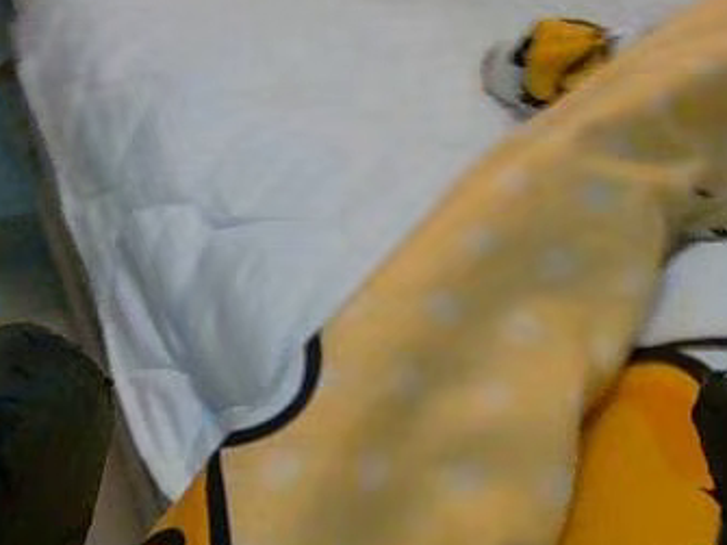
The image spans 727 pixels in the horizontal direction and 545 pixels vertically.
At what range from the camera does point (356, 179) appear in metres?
0.51

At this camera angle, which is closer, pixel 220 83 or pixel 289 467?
pixel 289 467

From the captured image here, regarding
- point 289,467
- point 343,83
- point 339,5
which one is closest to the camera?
point 289,467

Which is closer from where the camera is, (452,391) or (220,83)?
(452,391)

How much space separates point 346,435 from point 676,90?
17.7cm

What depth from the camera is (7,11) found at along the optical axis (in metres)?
1.12

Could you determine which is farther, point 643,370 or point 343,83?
point 343,83

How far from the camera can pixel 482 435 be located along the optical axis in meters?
0.24

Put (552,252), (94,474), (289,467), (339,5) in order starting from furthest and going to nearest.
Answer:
1. (339,5)
2. (552,252)
3. (289,467)
4. (94,474)

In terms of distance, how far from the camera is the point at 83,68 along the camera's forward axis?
2.539 ft

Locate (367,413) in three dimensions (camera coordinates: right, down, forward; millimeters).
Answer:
(1, 39, 240)

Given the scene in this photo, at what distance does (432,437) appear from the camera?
0.24 metres

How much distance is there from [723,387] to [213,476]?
16.3cm

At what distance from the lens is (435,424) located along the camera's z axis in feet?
0.80

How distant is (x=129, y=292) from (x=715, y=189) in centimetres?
37.4

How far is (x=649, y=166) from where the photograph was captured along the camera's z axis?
304mm

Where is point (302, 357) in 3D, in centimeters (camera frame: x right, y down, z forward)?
(-1.8, 2.5, 25.7)

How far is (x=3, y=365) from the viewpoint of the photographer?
8.2 centimetres

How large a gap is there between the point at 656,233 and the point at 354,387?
0.12m

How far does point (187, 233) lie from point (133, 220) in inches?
2.96

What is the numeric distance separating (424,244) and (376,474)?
77 millimetres

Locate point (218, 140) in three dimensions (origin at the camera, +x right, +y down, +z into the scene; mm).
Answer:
(-97, -87, 587)

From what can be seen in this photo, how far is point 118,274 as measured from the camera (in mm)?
590
